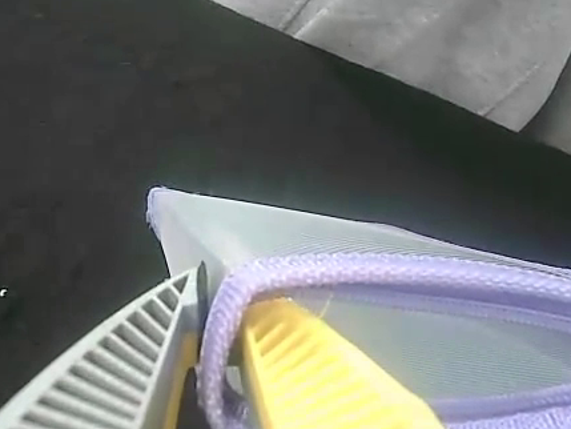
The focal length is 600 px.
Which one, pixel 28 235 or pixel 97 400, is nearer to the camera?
pixel 97 400

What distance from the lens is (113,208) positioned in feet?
1.02

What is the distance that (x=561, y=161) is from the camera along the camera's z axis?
1.341 feet

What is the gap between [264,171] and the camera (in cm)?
34.7

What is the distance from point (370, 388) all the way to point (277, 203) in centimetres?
24.2

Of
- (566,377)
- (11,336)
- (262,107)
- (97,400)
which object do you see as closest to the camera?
(97,400)

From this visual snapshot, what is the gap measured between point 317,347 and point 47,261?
0.21 meters

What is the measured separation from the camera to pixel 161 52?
0.38 metres

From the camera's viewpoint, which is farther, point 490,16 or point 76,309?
point 490,16

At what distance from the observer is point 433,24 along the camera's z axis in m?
0.40

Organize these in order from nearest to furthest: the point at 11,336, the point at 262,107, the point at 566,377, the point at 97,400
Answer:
the point at 97,400
the point at 566,377
the point at 11,336
the point at 262,107

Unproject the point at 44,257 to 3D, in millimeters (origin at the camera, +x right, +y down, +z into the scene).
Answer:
(-115, 21, 287)

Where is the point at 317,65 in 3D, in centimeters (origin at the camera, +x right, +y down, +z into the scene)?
(2.2, -10.2, 40.9)

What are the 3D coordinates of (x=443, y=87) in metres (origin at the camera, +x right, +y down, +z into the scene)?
(0.116, -0.094, 0.441)

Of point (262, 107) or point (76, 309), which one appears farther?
point (262, 107)

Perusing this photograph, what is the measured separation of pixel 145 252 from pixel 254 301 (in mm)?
192

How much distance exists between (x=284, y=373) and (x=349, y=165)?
27.0cm

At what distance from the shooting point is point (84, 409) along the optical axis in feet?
0.29

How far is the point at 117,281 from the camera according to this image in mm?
289

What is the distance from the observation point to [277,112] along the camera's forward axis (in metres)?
0.38

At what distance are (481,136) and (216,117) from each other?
17.9 cm

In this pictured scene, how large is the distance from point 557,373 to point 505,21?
0.32 metres

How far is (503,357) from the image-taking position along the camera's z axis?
14.4 centimetres
